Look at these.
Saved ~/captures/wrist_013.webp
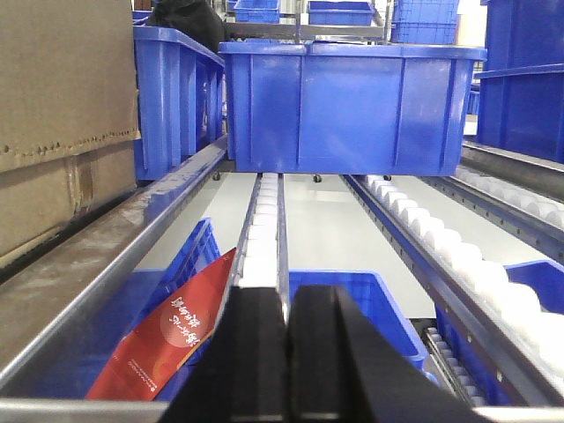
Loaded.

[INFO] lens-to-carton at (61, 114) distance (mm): 313
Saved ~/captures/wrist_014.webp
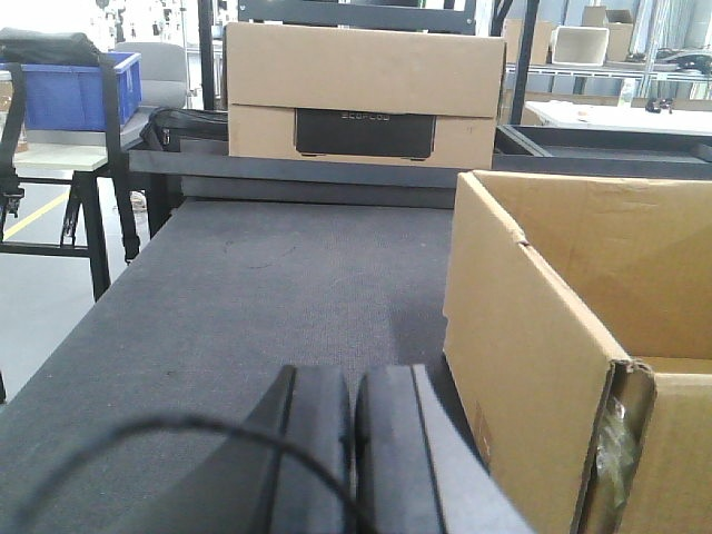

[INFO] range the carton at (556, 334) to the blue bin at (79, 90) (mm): 1426
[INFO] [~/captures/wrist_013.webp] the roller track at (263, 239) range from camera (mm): 352
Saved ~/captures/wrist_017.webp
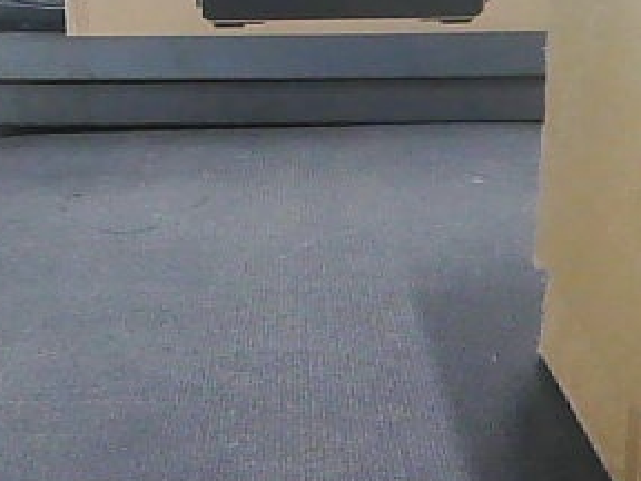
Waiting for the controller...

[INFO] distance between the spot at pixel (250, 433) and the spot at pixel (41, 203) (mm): 379
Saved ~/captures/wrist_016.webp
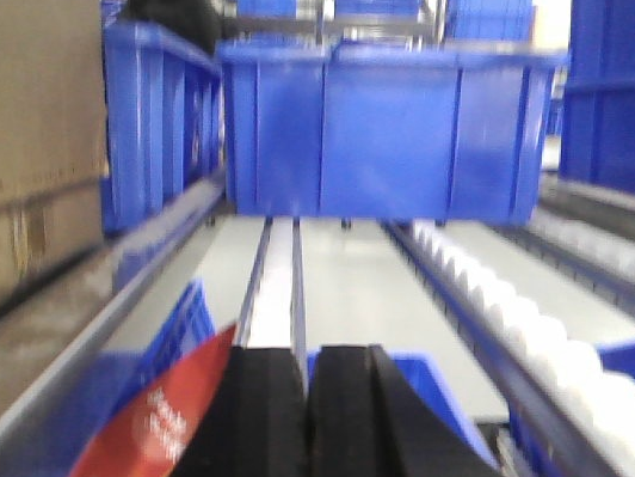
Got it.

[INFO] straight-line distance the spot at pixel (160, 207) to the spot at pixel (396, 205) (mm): 242
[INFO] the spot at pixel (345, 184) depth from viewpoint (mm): 618
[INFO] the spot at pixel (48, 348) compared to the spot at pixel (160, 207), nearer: spot at pixel (48, 348)
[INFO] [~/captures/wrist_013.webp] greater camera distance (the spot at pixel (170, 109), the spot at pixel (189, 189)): spot at pixel (170, 109)
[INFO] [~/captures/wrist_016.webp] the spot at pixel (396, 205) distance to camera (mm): 626
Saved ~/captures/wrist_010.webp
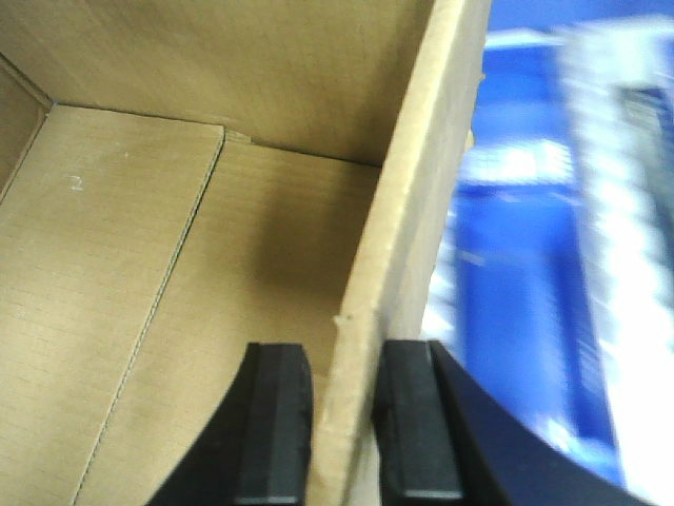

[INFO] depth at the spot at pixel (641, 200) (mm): 360
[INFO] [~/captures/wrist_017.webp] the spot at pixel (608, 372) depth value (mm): 430
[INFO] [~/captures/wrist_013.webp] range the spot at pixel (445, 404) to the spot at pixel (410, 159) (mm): 580
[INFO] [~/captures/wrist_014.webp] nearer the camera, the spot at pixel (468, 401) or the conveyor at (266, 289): spot at pixel (468, 401)
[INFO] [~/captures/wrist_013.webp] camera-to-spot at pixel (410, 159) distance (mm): 618
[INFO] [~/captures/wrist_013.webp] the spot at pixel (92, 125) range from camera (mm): 362
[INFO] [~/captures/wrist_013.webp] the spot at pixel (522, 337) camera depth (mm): 226
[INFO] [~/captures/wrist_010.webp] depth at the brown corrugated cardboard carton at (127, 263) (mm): 330
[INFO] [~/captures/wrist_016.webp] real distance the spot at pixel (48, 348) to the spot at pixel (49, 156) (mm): 159
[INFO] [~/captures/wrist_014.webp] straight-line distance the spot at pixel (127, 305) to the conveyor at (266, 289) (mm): 167
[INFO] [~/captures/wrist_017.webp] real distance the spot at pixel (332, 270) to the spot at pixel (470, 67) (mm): 369
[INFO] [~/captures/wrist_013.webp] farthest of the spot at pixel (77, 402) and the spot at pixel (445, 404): spot at pixel (77, 402)
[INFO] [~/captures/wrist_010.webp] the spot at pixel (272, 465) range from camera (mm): 76
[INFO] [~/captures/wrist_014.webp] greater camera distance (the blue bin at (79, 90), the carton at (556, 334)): blue bin
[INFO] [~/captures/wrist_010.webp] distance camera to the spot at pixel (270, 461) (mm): 77
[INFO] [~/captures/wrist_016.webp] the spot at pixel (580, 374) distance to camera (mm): 276
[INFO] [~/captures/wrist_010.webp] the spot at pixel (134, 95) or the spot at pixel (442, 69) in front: spot at pixel (442, 69)
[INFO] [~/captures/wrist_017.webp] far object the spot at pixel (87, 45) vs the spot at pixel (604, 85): spot at pixel (87, 45)
